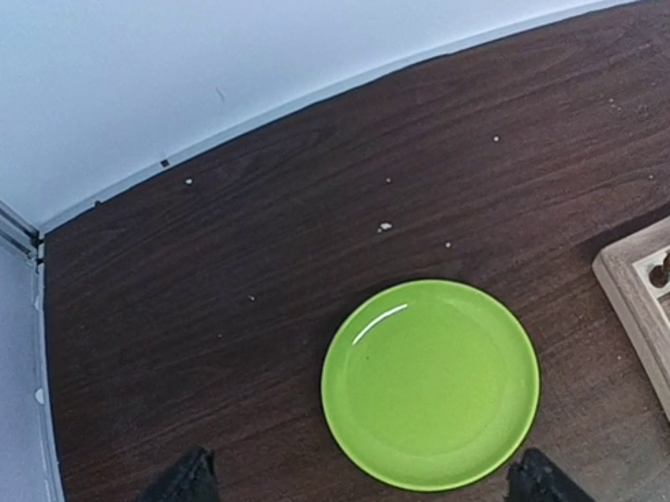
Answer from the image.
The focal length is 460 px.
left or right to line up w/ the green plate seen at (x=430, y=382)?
right
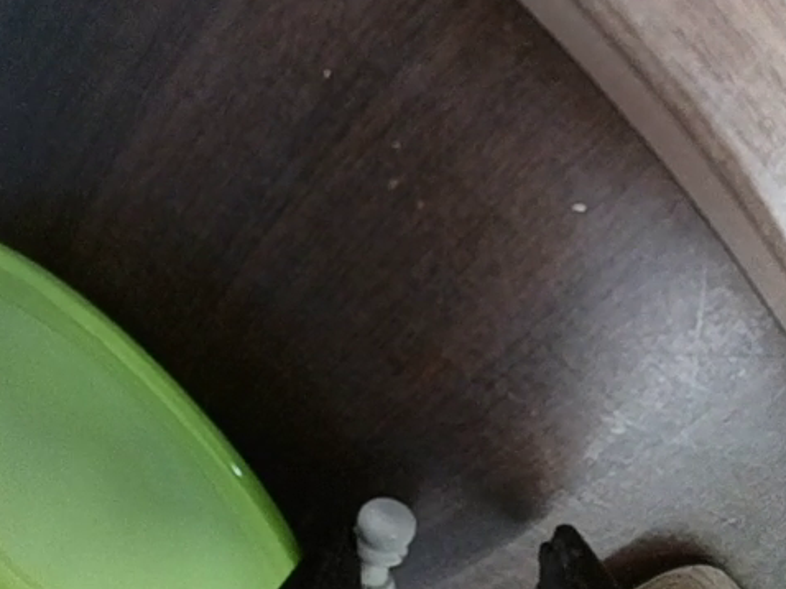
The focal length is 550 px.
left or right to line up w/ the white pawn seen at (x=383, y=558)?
left
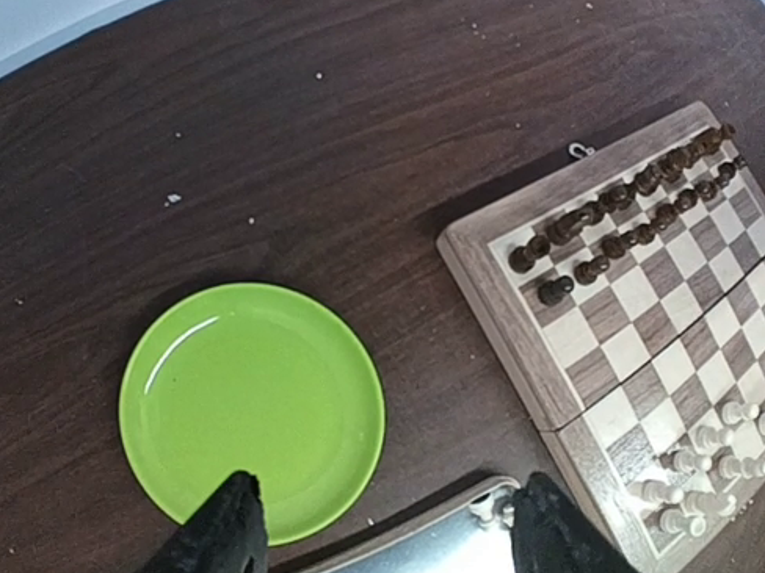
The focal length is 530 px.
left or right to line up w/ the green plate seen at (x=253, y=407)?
left
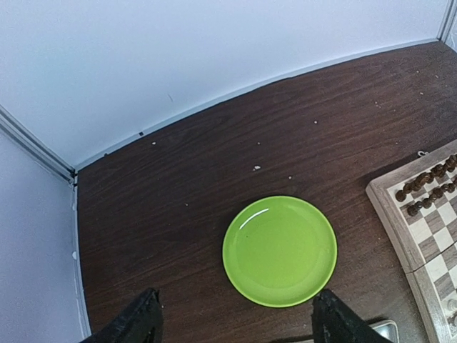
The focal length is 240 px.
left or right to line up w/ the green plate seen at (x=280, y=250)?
right
